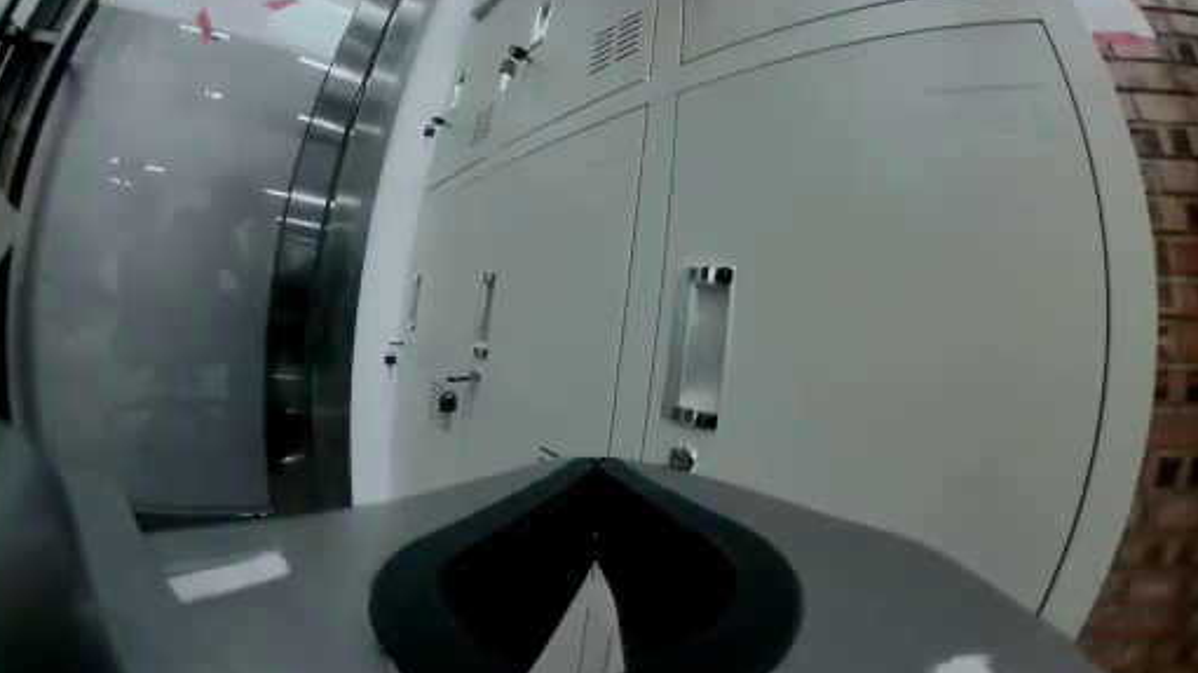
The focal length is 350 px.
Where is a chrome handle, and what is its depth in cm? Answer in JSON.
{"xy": [711, 284], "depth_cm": 22.2}
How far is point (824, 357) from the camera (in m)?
0.171
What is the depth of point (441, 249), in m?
0.542
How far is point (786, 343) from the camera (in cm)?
18.6
